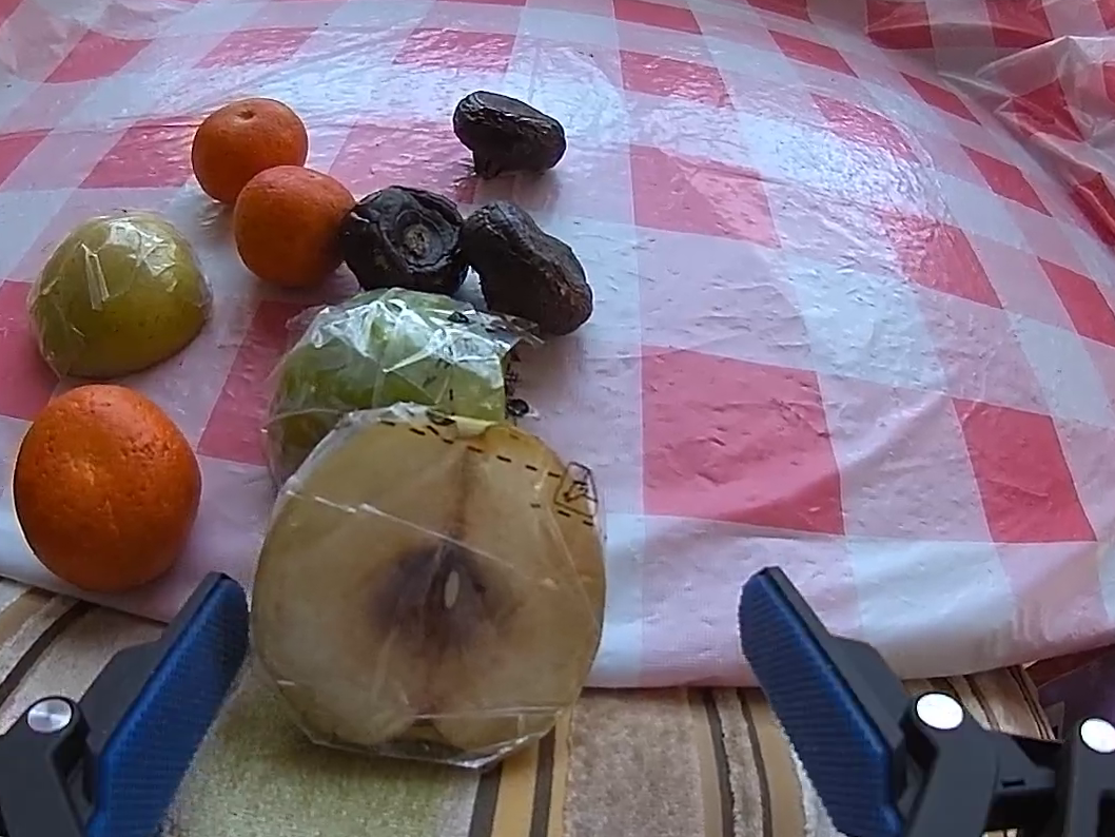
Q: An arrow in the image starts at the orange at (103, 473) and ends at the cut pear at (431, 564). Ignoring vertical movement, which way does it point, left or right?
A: Right
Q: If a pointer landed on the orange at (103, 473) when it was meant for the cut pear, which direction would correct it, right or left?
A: Right
